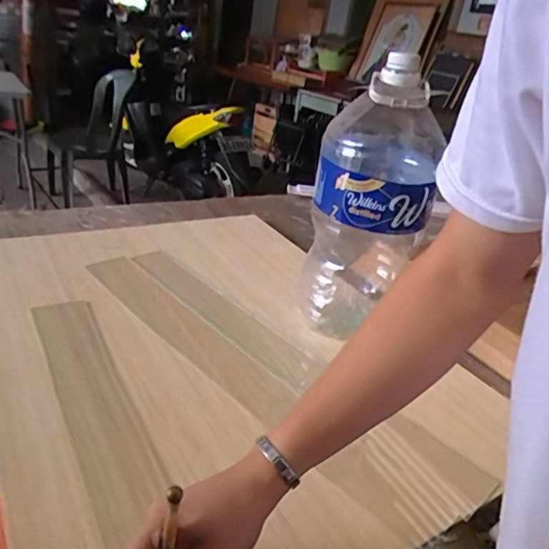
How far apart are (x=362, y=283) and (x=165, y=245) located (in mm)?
394

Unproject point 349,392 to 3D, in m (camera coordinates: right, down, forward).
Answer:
(0.062, 0.096, 0.410)

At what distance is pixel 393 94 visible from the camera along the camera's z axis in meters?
0.609

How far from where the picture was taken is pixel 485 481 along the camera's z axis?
0.553 meters

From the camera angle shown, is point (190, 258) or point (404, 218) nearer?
point (404, 218)

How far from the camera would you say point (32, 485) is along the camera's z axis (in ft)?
1.595

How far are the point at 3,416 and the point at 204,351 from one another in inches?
11.71

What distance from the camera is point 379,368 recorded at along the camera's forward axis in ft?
1.343

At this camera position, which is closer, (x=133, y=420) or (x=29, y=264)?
(x=133, y=420)

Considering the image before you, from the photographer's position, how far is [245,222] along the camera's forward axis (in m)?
1.147

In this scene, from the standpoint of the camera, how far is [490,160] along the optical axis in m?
0.316

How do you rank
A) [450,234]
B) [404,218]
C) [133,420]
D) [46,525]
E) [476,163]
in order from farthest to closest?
[404,218] > [133,420] > [46,525] > [450,234] > [476,163]

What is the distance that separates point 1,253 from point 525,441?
2.795ft

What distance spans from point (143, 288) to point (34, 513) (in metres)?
0.414

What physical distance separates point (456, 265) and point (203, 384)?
0.372 m

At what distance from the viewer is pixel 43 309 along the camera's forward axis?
28.96 inches

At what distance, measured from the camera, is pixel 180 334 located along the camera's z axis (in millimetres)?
761

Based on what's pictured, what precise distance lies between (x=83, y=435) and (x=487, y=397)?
0.506m

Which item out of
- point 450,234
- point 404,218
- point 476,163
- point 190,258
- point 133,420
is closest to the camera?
point 476,163

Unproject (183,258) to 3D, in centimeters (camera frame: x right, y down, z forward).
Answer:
(-17.5, -3.1, 96.1)

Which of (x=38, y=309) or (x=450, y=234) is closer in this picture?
(x=450, y=234)

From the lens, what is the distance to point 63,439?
54.2cm

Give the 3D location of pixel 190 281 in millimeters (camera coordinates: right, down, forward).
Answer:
(-145, 12, 866)
